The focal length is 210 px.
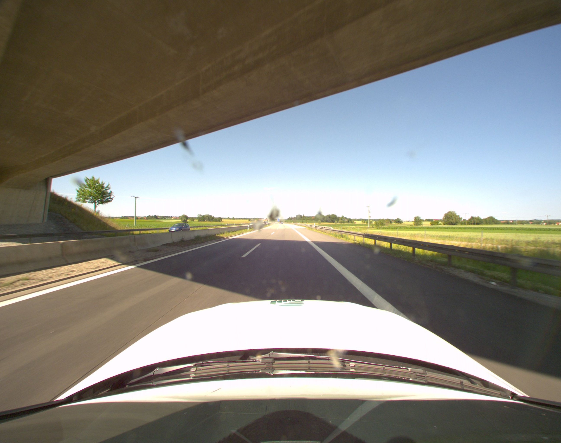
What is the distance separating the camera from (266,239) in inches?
768

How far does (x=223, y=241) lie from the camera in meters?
18.4

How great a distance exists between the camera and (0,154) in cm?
1536

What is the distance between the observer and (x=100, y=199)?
33754 millimetres

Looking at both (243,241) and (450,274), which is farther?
(243,241)

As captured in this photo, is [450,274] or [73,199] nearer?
[450,274]

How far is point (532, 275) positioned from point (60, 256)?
48.4 feet

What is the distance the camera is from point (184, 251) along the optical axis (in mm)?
11938

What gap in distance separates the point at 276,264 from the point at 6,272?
7667 millimetres

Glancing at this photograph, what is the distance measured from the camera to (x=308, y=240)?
17697mm

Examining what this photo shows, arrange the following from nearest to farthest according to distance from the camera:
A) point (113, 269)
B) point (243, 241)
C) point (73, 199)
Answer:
point (113, 269) → point (243, 241) → point (73, 199)

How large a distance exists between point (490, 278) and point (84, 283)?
11188 millimetres

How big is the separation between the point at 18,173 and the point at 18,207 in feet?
20.8

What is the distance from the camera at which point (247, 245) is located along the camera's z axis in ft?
45.8

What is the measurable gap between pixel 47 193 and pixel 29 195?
65.0 inches

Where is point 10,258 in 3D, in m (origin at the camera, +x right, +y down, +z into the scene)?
(-7.90, 1.08, 6.05)

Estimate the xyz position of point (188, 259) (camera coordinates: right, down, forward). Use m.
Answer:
(-4.11, 1.65, 9.01)

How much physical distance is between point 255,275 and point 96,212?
41.0 metres

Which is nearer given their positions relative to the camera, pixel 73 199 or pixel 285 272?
pixel 285 272

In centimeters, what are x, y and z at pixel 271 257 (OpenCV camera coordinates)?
(-54, 161, 914)

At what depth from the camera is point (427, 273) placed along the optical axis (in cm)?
601

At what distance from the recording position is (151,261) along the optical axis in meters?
8.61

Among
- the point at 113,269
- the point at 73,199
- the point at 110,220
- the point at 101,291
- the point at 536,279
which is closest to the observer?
the point at 101,291
